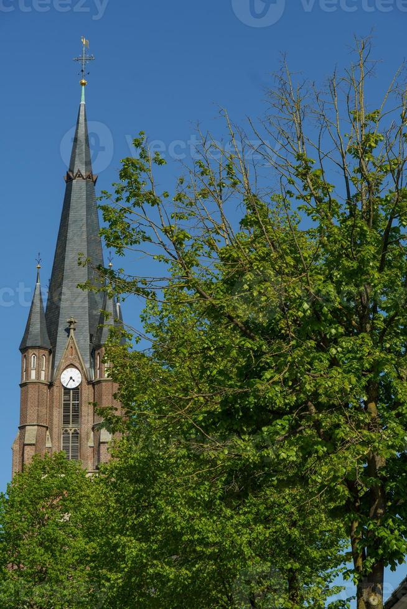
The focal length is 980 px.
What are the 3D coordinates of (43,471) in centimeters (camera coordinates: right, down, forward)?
(-867, 904, 5319)

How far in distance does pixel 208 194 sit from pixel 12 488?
37.0 m

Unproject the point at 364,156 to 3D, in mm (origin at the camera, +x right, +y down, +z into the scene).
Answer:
(2717, -2507, 16609)

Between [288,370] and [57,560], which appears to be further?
[57,560]

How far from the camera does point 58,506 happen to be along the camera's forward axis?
4994cm

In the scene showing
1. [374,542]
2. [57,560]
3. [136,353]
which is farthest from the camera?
[57,560]

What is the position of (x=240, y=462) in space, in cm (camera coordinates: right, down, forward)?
(60, 255, 1591)

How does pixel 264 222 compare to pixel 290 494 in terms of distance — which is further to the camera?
pixel 290 494

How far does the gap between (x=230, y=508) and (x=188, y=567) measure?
2.37m

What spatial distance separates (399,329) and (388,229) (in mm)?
1881

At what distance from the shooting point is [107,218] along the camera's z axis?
16406mm

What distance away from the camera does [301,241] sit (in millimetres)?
17531

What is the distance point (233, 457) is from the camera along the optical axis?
52.6 ft

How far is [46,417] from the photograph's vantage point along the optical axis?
79688mm

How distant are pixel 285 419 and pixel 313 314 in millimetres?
1765

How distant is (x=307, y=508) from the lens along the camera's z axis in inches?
612

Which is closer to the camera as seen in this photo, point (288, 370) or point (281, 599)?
point (288, 370)

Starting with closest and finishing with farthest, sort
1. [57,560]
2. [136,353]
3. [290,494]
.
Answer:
[290,494], [136,353], [57,560]

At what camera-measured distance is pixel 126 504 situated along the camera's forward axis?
25.1 m

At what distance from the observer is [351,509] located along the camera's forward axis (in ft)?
50.8

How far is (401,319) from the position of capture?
15594 millimetres

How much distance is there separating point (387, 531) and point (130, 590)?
1193 centimetres

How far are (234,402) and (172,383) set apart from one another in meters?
7.43
